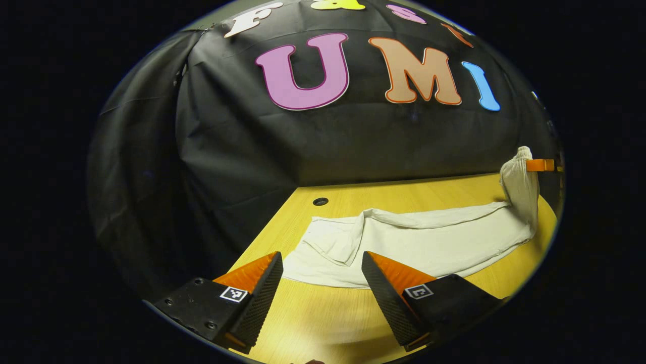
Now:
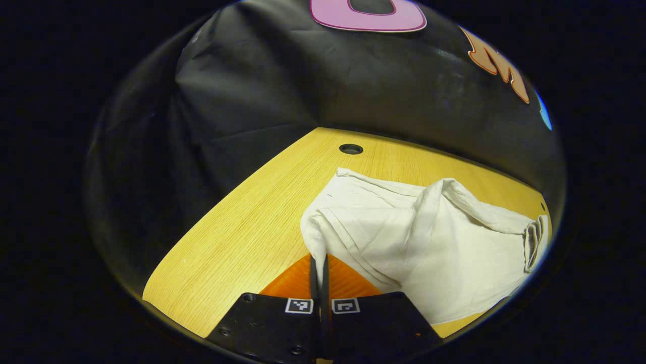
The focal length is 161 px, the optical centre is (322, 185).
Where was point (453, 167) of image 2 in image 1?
[395, 193]
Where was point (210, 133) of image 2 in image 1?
[218, 201]
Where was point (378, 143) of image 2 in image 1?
[339, 192]
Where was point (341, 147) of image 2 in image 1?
[314, 202]
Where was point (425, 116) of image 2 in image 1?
[367, 163]
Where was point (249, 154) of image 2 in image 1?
[251, 215]
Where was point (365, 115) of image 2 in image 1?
[326, 174]
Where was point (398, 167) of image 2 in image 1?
[352, 206]
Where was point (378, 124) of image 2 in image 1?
[337, 178]
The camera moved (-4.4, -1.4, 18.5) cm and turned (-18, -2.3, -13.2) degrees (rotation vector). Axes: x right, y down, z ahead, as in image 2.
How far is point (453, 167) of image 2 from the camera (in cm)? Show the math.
In image 1: (395, 193)
Lens distortion: too large to triangulate
Estimated depth ≈ 30.4 cm
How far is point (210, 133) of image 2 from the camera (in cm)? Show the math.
In image 1: (218, 201)
Lens distortion: too large to triangulate
Estimated depth ≈ 43.0 cm
